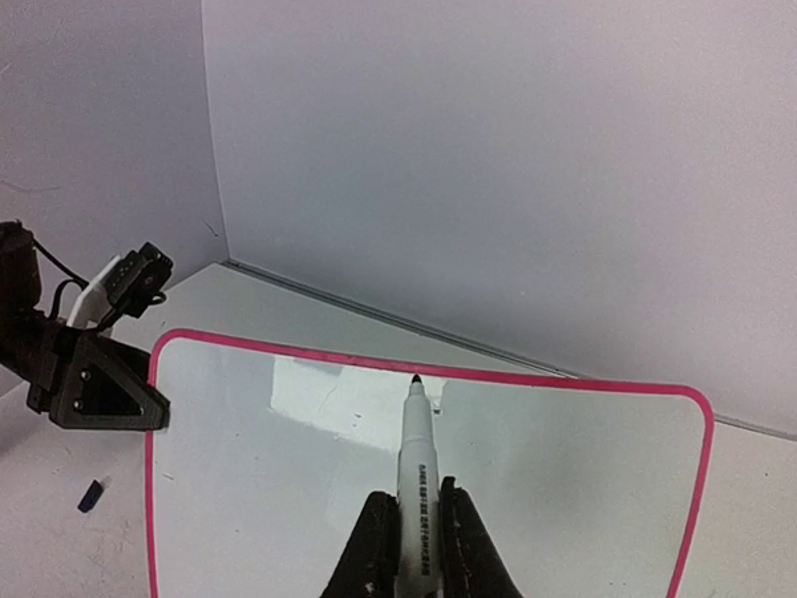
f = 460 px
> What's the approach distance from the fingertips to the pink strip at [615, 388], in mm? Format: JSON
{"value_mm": 108}
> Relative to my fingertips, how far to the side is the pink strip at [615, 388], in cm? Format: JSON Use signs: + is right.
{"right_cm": 10.2}
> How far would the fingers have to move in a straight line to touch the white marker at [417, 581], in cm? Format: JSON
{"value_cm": 2.4}
